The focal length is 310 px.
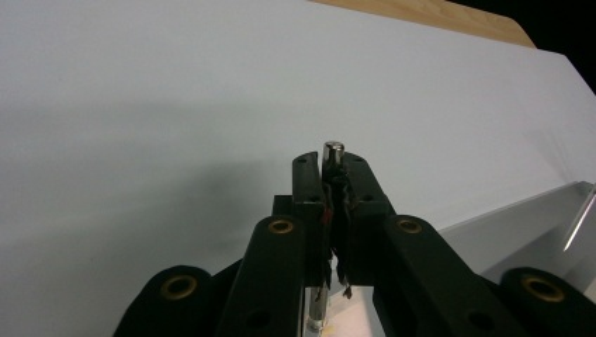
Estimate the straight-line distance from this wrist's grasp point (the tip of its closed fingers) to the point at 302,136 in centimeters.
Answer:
5.5

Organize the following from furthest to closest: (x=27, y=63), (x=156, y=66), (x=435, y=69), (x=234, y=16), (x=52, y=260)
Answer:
(x=435, y=69), (x=234, y=16), (x=156, y=66), (x=27, y=63), (x=52, y=260)

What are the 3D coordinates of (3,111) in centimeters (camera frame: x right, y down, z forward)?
(-10.4, -2.0, 10.7)

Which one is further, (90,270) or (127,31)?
(127,31)

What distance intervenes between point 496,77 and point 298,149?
273 millimetres

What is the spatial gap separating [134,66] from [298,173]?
98 millimetres

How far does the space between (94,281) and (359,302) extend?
0.09m

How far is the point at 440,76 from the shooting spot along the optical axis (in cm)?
26.0

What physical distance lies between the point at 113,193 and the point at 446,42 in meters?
0.31

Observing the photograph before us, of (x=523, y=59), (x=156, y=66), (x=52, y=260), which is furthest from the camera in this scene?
(x=523, y=59)

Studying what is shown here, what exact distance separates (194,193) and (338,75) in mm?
124

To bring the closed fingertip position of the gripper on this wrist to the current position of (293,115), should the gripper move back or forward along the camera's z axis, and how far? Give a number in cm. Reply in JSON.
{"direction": "forward", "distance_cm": 5.5}

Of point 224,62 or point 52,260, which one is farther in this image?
point 224,62

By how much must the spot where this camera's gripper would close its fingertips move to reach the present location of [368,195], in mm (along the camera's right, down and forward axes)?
(9, 5, -31)

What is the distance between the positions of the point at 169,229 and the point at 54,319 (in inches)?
1.59

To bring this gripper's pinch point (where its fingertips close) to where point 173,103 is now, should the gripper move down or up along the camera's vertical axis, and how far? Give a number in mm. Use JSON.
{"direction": "up", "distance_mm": 32}

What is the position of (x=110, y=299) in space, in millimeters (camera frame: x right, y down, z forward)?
(-60, 42, 97)

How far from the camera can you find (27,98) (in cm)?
11.2

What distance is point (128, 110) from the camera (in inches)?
5.00

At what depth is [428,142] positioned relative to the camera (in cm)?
21.0

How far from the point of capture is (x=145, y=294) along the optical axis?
0.06 m

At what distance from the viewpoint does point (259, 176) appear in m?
0.14

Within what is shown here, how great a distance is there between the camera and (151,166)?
12.1 centimetres

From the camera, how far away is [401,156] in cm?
19.1

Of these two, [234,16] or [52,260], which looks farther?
[234,16]

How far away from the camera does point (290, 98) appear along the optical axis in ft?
0.56

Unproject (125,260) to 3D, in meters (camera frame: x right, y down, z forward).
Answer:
(-0.059, 0.031, 0.103)
